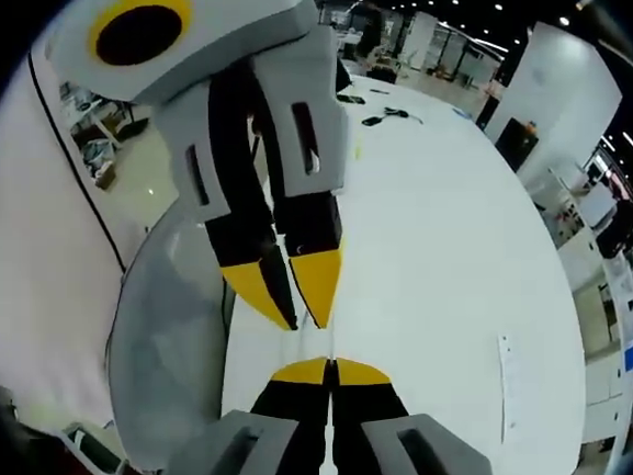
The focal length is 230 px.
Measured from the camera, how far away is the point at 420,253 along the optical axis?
48.8 cm

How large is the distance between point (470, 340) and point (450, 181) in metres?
0.530

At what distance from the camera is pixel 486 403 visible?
0.954 ft

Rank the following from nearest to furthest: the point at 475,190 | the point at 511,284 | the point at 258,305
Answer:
1. the point at 258,305
2. the point at 511,284
3. the point at 475,190

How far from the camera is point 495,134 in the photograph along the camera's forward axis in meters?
2.113

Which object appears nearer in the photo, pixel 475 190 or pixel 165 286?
pixel 165 286

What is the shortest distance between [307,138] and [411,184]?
633 millimetres

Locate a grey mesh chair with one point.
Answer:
(169, 338)

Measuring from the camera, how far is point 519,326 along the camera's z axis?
398 millimetres

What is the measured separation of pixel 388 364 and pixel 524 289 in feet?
1.679

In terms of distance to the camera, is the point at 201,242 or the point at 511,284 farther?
the point at 511,284

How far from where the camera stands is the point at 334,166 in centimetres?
7.7

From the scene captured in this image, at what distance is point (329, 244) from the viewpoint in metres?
0.089

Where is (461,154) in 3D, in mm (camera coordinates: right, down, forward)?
(632, -379, 833)

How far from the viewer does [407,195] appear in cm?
59.7

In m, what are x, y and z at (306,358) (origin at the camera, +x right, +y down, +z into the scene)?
(-0.018, 0.196, 0.341)

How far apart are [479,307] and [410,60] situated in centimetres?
628.7

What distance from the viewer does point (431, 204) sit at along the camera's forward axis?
0.593 m
